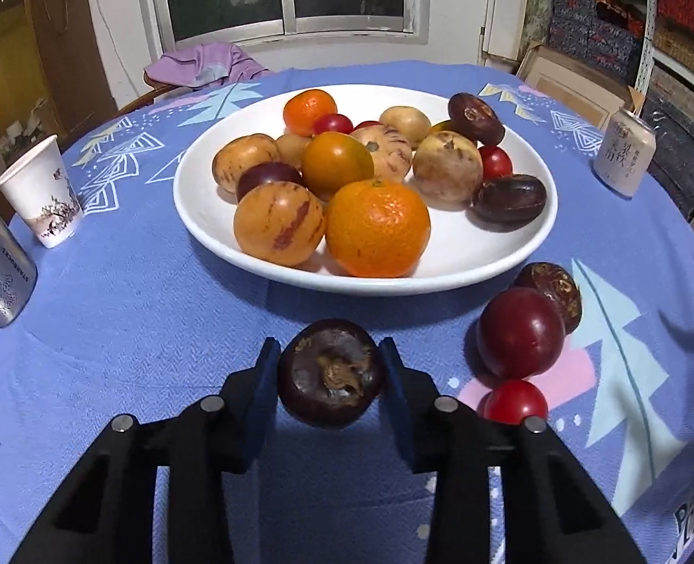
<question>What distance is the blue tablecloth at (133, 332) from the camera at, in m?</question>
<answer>0.134</answer>
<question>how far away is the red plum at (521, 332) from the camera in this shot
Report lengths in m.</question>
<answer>0.101</answer>
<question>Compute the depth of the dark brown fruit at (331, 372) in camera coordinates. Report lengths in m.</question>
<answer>0.101</answer>
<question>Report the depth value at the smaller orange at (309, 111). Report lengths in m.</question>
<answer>0.217</answer>
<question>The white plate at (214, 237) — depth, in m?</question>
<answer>0.127</answer>
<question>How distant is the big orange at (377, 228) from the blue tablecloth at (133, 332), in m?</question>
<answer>0.136</answer>
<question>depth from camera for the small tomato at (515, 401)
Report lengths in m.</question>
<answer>0.095</answer>
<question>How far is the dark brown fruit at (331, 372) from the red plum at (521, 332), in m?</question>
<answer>0.072</answer>
